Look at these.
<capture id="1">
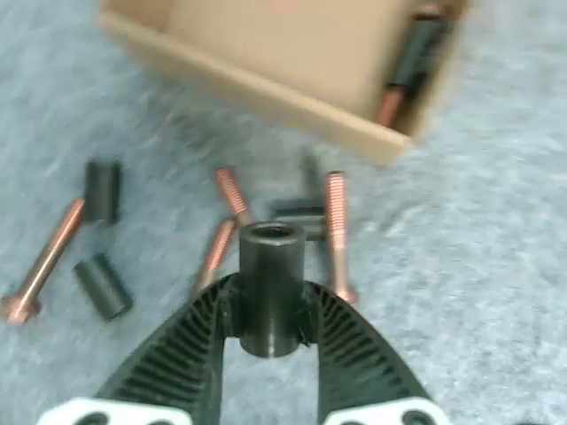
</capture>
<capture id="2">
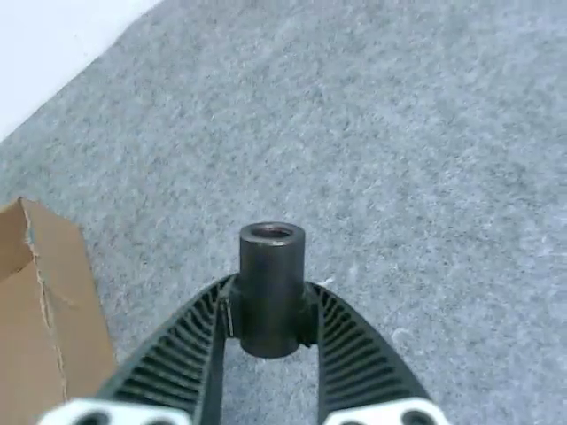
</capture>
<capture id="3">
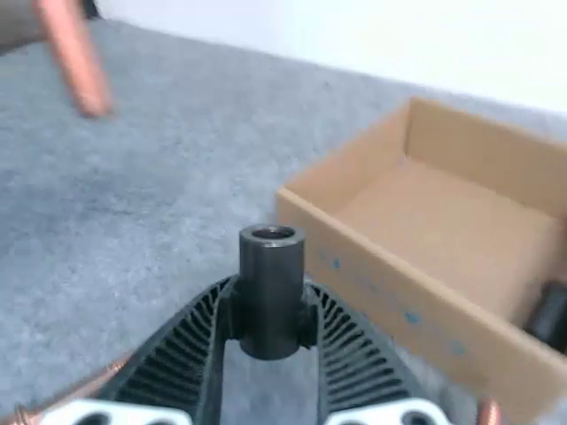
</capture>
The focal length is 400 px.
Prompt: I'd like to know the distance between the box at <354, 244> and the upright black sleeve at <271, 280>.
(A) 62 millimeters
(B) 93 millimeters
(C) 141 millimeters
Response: (B) 93 millimeters

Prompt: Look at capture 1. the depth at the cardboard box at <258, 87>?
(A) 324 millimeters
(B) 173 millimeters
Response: (B) 173 millimeters

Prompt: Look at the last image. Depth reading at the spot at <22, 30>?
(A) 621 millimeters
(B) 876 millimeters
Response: (A) 621 millimeters

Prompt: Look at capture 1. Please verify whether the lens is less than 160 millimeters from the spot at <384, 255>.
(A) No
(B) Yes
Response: (A) No

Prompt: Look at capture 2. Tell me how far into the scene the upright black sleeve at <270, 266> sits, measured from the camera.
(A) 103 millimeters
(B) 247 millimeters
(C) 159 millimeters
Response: (A) 103 millimeters

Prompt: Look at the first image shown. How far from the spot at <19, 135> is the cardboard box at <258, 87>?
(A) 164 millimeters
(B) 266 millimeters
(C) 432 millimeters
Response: (A) 164 millimeters

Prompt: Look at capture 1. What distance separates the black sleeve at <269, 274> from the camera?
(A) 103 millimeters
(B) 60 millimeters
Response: (A) 103 millimeters

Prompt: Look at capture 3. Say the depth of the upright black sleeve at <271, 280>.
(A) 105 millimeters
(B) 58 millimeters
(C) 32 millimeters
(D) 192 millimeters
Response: (A) 105 millimeters

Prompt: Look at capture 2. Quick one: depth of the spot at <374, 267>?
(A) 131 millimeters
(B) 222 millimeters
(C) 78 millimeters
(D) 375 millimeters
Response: (B) 222 millimeters

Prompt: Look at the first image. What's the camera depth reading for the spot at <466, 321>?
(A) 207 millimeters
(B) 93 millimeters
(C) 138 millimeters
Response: (A) 207 millimeters

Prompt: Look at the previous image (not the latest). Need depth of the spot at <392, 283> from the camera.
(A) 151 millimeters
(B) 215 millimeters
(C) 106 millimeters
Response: (B) 215 millimeters

